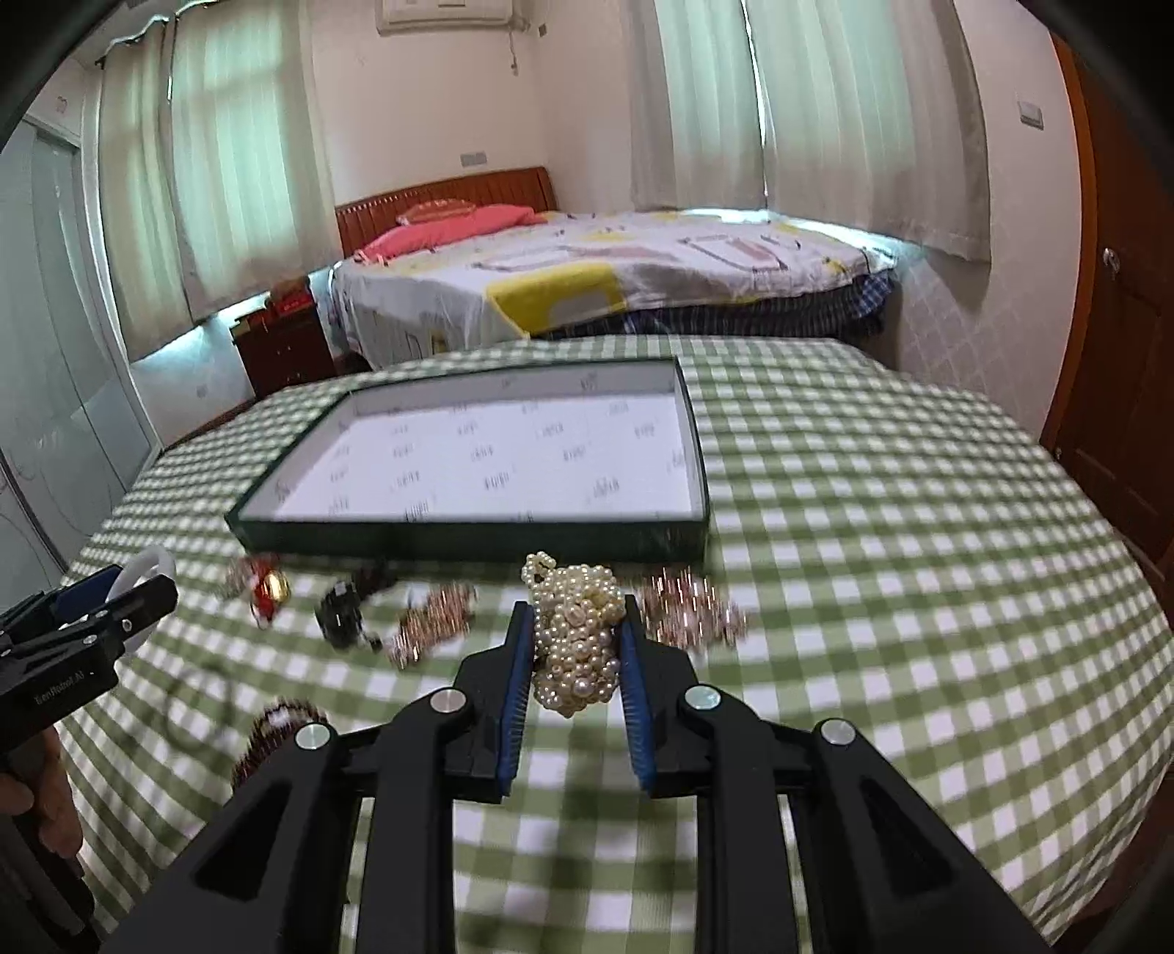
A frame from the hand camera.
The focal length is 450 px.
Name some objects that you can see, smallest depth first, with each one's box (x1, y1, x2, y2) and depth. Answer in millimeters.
1. black hair accessory: [316, 564, 398, 651], 213 mm
2. red and gold ornament: [224, 555, 291, 628], 238 mm
3. bed: [330, 168, 895, 368], 757 mm
4. brown wooden nightstand: [232, 306, 336, 399], 1757 mm
5. red pillow: [356, 205, 546, 261], 1788 mm
6. red pillow: [396, 199, 478, 225], 1883 mm

